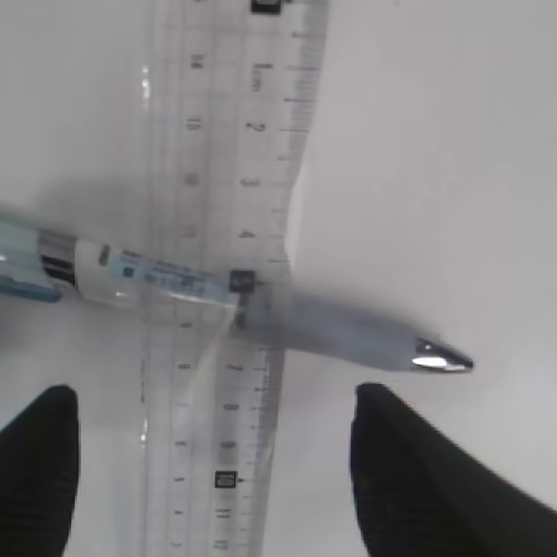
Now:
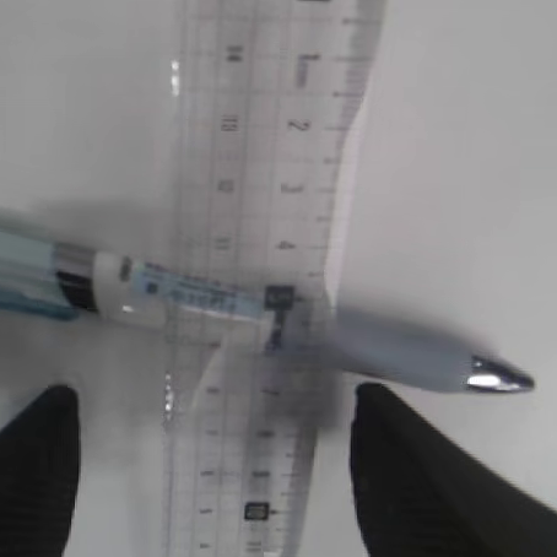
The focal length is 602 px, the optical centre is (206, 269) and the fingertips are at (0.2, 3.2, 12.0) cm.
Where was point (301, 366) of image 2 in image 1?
[263, 345]
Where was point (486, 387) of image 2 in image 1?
[431, 367]
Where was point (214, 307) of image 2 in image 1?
[184, 290]
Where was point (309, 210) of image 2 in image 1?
[266, 202]
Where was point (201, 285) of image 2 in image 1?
[173, 270]
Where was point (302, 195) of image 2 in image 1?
[259, 189]
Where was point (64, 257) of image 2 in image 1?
[48, 242]
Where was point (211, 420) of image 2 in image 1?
[183, 394]
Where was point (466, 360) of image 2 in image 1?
[411, 342]
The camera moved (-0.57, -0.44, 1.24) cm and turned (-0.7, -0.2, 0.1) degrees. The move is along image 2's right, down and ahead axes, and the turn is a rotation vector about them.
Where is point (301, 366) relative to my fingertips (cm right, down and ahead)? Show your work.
In image 1: (263, 345)
Lens distortion: small
Without the rotation = (263, 345) rotated by (0.7, 0.2, -0.1) degrees = (265, 337)
Parallax in x = 265 - 301 = -36 px
Pixels from centre = 265 - 206 = 59 px
Depth = (focal length * move right - pixels from centre * move ahead) / parallax = (602 * (-0.57) - 59 * 1.24) / (-36) = (-343.14 - 73.16) / (-36) = -416.3 / (-36) = 11.6 cm
Right of the camera = (x - centre x) * depth / focal length = (301 - 206) * 11.6 / 602 = 1.8 cm
Down from the camera = (y - centre y) * depth / focal length = (366 - 269) * 11.6 / 602 = 1.9 cm
From the fingertips = (right, down, depth) - fingertips = (1.8, 1.9, 11.6) - (0.2, 3.2, 12.0) = (1.6, -1.3, -0.4) cm
Between the fingers? maybe
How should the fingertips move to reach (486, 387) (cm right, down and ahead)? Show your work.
In image 1: (431, 367)
Lens distortion: small
Without the rotation = (431, 367) rotated by (0.7, 0.2, -0.1) degrees = (433, 359)
Parallax in x = 433 - 486 = -53 px
Pixels from centre = 433 - 206 = 227 px
Depth = (focal length * move right - pixels from centre * move ahead) / parallax = (602 * (-0.57) - 227 * 1.24) / (-53) = (-343.14 - 281.48) / (-53) = -624.62 / (-53) = 11.8 cm
Right of the camera = (x - centre x) * depth / focal length = (486 - 206) * 11.8 / 602 = 5.5 cm
Down from the camera = (y - centre y) * depth / focal length = (387 - 269) * 11.8 / 602 = 2.3 cm
From the fingertips = (right, down, depth) - fingertips = (5.5, 2.3, 11.8) - (0.2, 3.2, 12.0) = (5.3, -0.9, -0.2) cm
Between the fingers? no
